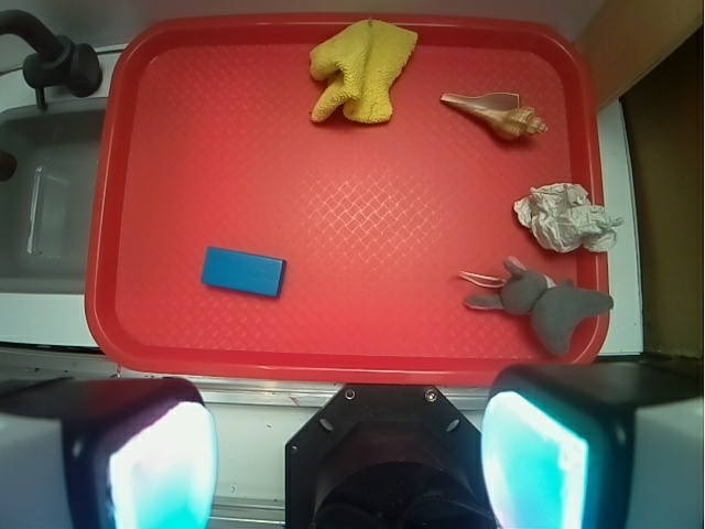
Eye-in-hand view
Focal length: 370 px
| the white papery wad at x=563, y=217 distance from lens (cm) | 28 |
| range the yellow cloth at x=360, y=69 to the seashell at x=499, y=115 (cm) | 13 |
| the blue block at x=245, y=271 to the red tray at x=121, y=320 straight line (cm) | 12 |
| true distance the point at x=176, y=297 to the grey toy mouse at x=541, y=302 (cm) | 30 |
| camera depth of the point at x=296, y=301 (cm) | 31 |
| the white papery wad at x=563, y=217 distance from the point at x=573, y=74 (cm) | 14 |
